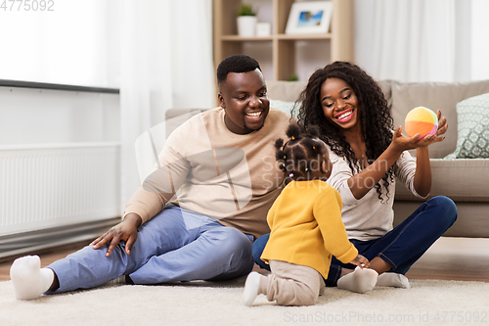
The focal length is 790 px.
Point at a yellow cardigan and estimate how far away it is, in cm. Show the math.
Location: (308, 227)
Edges: (292, 181), (326, 277)
Size in the image = √((326 − 292)² + (277 − 181)²) = 102 px
Real size ≈ 27.4 cm
Distance from the camera = focal length × real size / size in the image = 790 × 27.4 / 102 = 212.2 cm
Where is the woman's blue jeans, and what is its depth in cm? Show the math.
Location: (392, 241)
Edges: (261, 266), (455, 219)
Size in the image = √((455 − 261)² + (266 − 219)²) = 200 px
Real size ≈ 58.9 cm
Distance from the camera = focal length × real size / size in the image = 790 × 58.9 / 200 = 232.7 cm
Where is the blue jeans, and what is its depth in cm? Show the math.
Location: (163, 254)
Edges: (50, 267), (251, 240)
Size in the image = √((251 − 50)² + (267 − 240)²) = 203 px
Real size ≈ 62.1 cm
Distance from the camera = focal length × real size / size in the image = 790 × 62.1 / 203 = 241.7 cm
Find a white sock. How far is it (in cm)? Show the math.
Location: (30, 277)
Edges: (20, 257), (40, 296)
Size in the image = √((40 − 20)² + (296 − 257)²) = 44 px
Real size ≈ 12.0 cm
Distance from the camera = focal length × real size / size in the image = 790 × 12.0 / 44 = 215.5 cm
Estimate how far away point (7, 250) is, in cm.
311.0
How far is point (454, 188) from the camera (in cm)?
278.6
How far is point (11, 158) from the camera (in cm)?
309.8
